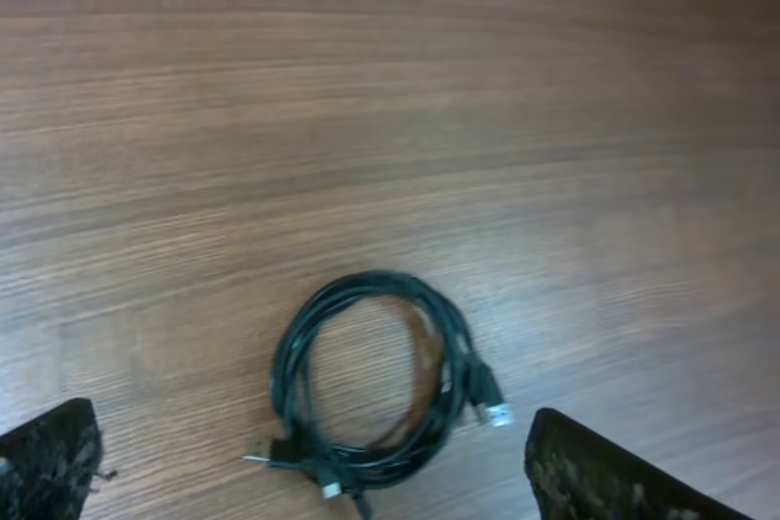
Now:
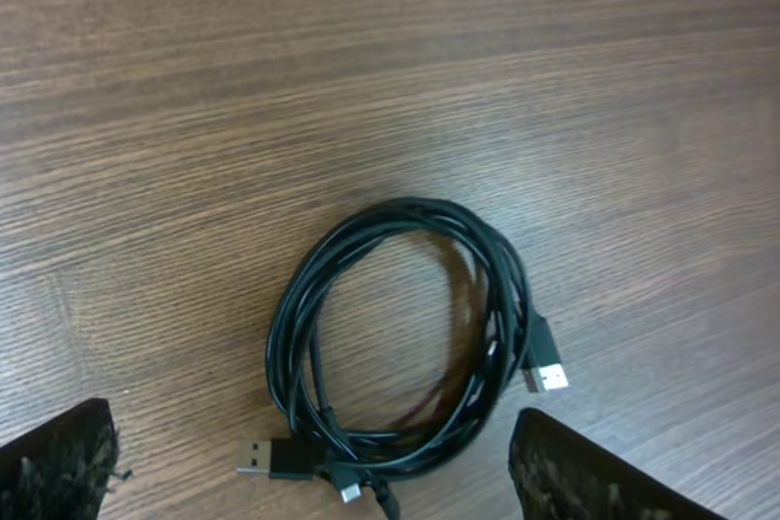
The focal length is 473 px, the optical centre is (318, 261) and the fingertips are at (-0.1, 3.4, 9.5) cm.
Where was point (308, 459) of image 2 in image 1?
[299, 455]
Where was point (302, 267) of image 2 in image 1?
[296, 316]
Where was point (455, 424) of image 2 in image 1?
[418, 446]
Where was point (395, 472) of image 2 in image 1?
[372, 482]
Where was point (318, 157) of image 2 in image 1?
[311, 242]
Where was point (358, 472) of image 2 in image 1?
[339, 473]
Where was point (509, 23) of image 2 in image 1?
[454, 154]
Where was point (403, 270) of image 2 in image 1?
[374, 325]
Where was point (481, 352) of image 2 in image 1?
[437, 390]
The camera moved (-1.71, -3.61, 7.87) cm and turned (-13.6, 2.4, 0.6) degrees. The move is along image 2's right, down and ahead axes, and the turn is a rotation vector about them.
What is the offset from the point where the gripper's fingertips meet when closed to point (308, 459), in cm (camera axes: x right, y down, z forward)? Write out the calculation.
Same point in image 1: (299, 455)
Lens distortion: small
Corrected for the turn = (299, 455) rotated by (13.6, -2.4, -0.6) degrees = (282, 334)
Disparity in y = 334 - 459 = -125 px
Pixels from centre = 334 - 261 = 73 px
Depth = (focal length * move down - pixels from centre * move ahead) / disparity = (473 * (-3.61) - 73 * 7.87) / (-125) = (-1707.53 - 574.51) / (-125) = -2282.04 / (-125) = 18.3 cm
Right of the camera = (x - centre x) * depth / focal length = (308 - 318) * 18.3 / 473 = -0.4 cm
Down from the camera = (y - centre y) * depth / focal length = (459 - 261) * 18.3 / 473 = 7.7 cm
Offset = (right, down, depth) - fingertips = (-0.4, 7.7, 18.3) - (-0.1, 3.4, 9.5) = (-0.3, 4.3, 8.8) cm
Between the fingers? no
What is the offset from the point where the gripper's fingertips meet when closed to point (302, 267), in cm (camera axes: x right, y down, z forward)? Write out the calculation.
Same point in image 1: (296, 316)
Lens distortion: small
Corrected for the turn = (296, 316) rotated by (13.6, -2.4, -0.6) degrees = (276, 204)
Disparity in y = 204 - 267 = -63 px
Pixels from centre = 204 - 261 = -57 px
Depth = (focal length * move down - pixels from centre * move ahead) / disparity = (473 * (-3.61) - (-57) * 7.87) / (-63) = (-1707.53 - (-448.59)) / (-63) = -1258.94 / (-63) = 20.0 cm
Right of the camera = (x - centre x) * depth / focal length = (302 - 318) * 20.0 / 473 = -0.7 cm
Down from the camera = (y - centre y) * depth / focal length = (267 - 261) * 20.0 / 473 = 0.3 cm
Offset = (right, down, depth) - fingertips = (-0.7, 0.3, 20.0) - (-0.1, 3.4, 9.5) = (-0.6, -3.1, 10.5) cm
Between the fingers? no
